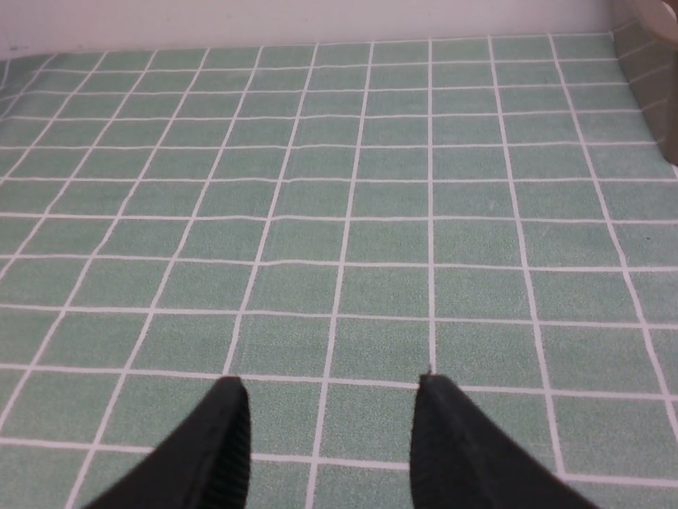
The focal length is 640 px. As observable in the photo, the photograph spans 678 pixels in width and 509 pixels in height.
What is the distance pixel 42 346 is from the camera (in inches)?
12.49

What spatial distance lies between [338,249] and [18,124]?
29.7 cm

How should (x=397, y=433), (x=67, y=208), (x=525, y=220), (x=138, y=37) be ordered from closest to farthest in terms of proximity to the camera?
1. (x=397, y=433)
2. (x=525, y=220)
3. (x=67, y=208)
4. (x=138, y=37)

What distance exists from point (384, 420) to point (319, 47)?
0.377 metres

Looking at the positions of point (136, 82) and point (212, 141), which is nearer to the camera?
point (212, 141)

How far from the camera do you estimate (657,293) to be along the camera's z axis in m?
0.321

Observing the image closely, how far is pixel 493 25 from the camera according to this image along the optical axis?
1.793 ft

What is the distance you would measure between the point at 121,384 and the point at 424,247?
174 mm

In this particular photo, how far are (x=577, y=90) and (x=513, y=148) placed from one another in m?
0.090

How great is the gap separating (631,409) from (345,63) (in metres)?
0.358

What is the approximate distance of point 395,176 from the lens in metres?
0.408

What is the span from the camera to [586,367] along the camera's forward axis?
0.291m

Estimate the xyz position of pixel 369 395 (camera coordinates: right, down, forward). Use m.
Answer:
(0.014, 0.063, 0.285)

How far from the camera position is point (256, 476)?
25.9 cm

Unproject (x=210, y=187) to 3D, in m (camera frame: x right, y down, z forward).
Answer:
(-0.084, -0.043, 0.411)

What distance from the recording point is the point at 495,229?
364 millimetres

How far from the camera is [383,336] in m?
0.310

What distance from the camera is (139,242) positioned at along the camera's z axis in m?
0.374

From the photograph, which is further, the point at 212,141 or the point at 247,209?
the point at 212,141

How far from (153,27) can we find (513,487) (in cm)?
57.2

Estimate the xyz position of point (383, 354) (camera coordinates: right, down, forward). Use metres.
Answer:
(0.021, 0.047, 0.302)

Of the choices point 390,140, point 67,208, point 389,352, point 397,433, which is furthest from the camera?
point 390,140

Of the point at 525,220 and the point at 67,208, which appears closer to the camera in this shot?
the point at 525,220
